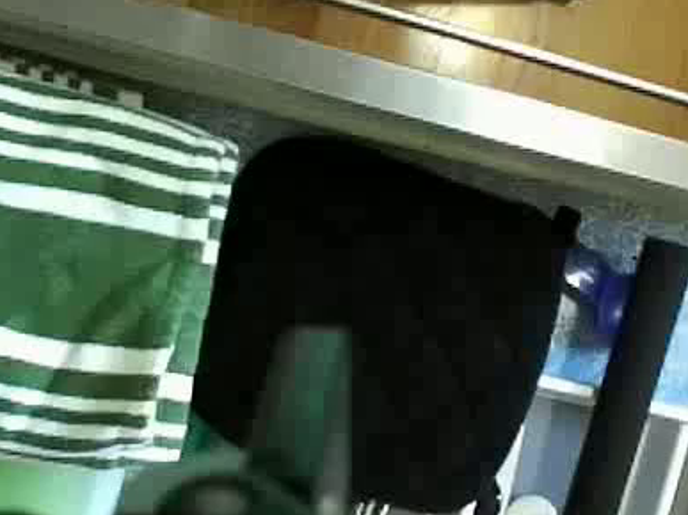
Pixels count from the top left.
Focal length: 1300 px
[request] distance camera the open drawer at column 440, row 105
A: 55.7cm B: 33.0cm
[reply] A
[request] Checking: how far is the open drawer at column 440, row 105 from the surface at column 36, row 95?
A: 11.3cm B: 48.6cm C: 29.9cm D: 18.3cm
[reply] D
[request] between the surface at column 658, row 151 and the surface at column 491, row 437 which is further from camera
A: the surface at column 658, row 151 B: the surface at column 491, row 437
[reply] B
